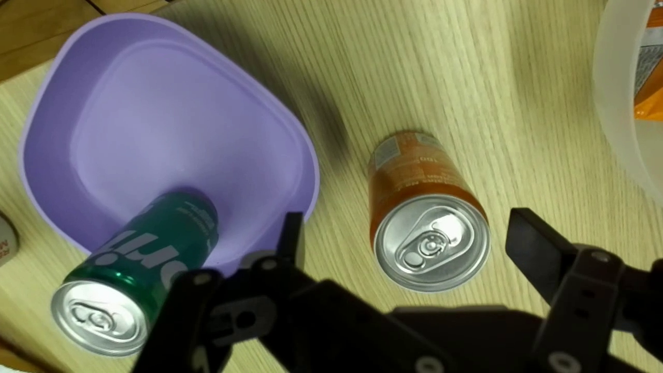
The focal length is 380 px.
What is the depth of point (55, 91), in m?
0.256
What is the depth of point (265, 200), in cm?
28.8
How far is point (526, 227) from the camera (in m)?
0.145
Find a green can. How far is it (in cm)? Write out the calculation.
Position in the image: (155, 248)
Edge pixels: (79, 344), (194, 190)
Apparent size = sqrt((194 - 79)^2 + (344 - 190)^2) = 192 px
Physical size: about 12.2 cm
Depth = focal length * physical size / apparent size = 380 * 12.2 / 192 = 24.1 cm
